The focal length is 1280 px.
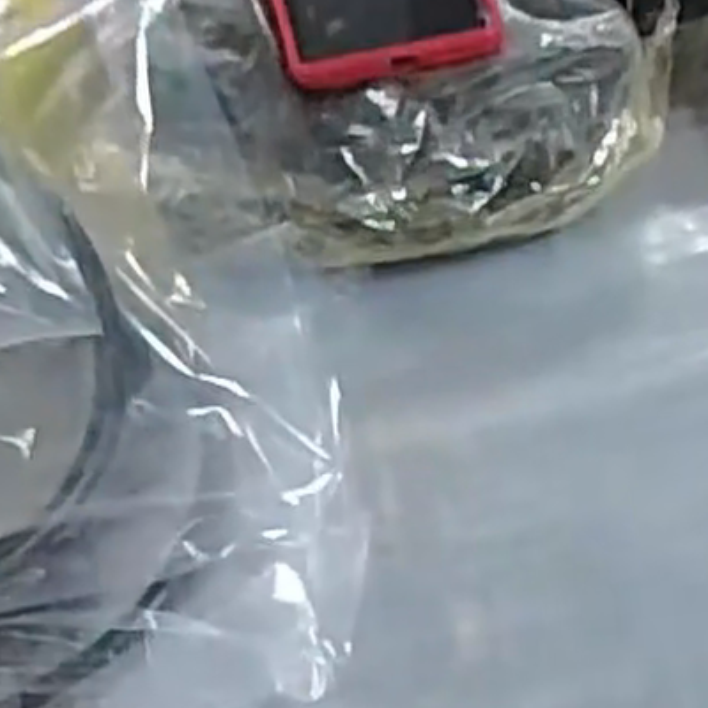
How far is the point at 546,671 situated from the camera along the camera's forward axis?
0.378m

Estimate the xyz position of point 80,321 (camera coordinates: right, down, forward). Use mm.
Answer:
(-88, -10, 428)

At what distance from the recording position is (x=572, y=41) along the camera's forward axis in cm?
47.9

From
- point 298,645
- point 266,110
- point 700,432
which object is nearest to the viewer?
point 298,645

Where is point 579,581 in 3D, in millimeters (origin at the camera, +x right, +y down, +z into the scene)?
(71, 72, 396)

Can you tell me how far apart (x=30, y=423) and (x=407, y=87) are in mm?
177

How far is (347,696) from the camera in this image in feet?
1.247

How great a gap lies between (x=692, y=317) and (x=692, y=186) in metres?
0.067

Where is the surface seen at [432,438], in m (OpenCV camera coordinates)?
(0.027, 0.029, 0.433)

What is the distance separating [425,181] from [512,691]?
0.608 feet

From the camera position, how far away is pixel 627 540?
0.402 metres

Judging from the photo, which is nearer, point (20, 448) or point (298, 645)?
point (298, 645)

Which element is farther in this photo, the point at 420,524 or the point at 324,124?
the point at 324,124

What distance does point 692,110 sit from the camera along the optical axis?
0.517 meters

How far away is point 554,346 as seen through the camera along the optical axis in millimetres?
455

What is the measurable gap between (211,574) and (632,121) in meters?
0.225

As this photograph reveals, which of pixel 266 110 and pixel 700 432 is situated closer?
pixel 700 432

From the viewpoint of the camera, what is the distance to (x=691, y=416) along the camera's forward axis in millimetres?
427

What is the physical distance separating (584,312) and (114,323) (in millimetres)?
165

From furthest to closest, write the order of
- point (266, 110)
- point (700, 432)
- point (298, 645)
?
point (266, 110)
point (700, 432)
point (298, 645)

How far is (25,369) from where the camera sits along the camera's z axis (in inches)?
18.08

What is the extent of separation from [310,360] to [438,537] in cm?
8.1

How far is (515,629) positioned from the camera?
0.388 meters
